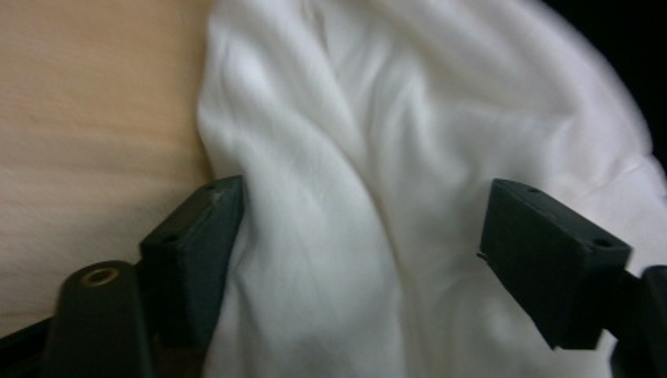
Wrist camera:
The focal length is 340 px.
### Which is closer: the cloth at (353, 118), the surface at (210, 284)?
surface at (210, 284)

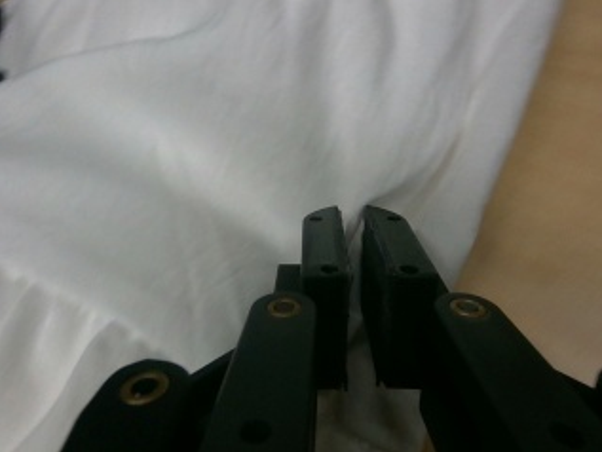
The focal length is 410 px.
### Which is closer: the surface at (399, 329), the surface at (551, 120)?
surface at (399, 329)

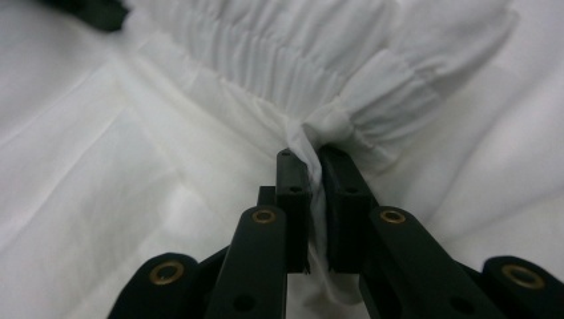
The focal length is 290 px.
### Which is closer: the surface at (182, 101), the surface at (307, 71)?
surface at (307, 71)

